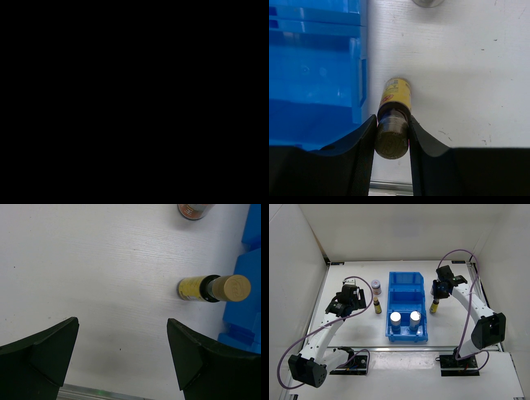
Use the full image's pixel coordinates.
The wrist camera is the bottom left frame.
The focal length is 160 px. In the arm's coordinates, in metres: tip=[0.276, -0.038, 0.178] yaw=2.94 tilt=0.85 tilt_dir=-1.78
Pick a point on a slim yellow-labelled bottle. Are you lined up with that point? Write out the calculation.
Slim yellow-labelled bottle: at (195, 288)
Spot straight below the gripper: (124, 308)
Error right in the image: about 0.101 m
Error up in the image: about 0.035 m
Image right, in the arm's axes = (cos(yaw), sin(yaw)) = (cos(2.94), sin(2.94)) = (-0.980, 0.200)
Image up, in the arm's axes = (-sin(yaw), cos(yaw)) = (-0.200, -0.980)
Move = error right * image right + error up * image up = 0.101 * (-0.980, 0.200) + 0.035 * (-0.200, -0.980) = (-0.106, -0.014) m
New position = tip + move = (0.276, -0.038) + (-0.106, -0.014) = (0.170, -0.052) m
Distance to move = sqrt((-0.106)^2 + (-0.014)^2) = 0.107 m
Lined up (within 0.02 m)? 0.107 >= 0.02, so no
